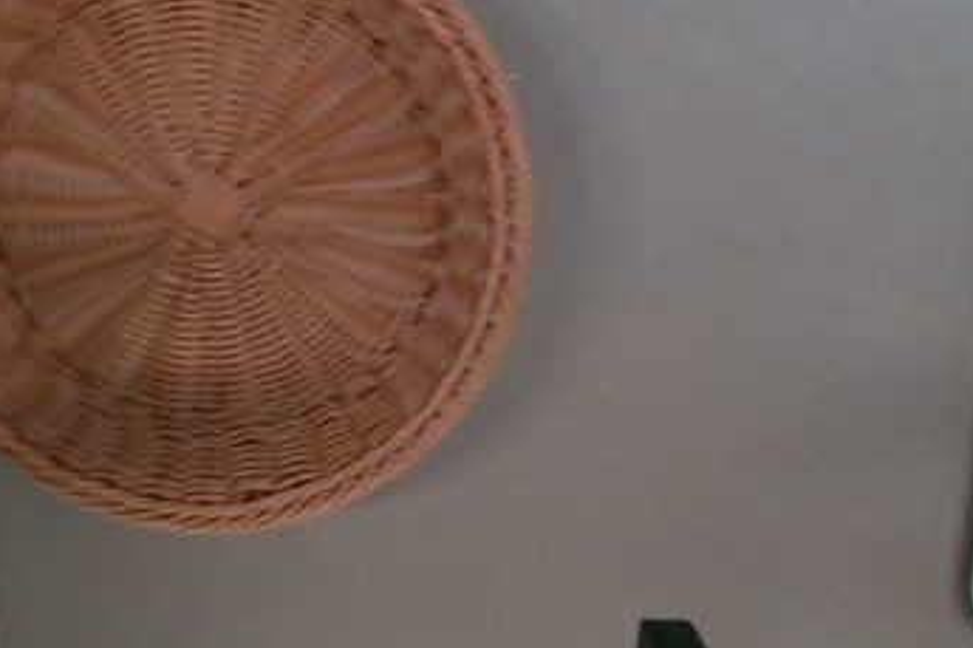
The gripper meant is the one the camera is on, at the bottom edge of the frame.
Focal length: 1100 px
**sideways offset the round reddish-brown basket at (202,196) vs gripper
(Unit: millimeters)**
It comes to 82 millimeters to the left.

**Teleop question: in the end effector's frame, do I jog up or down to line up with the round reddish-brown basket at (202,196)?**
Go up.

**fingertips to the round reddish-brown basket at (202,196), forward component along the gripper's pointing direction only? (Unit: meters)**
Estimated 0.370 meters.

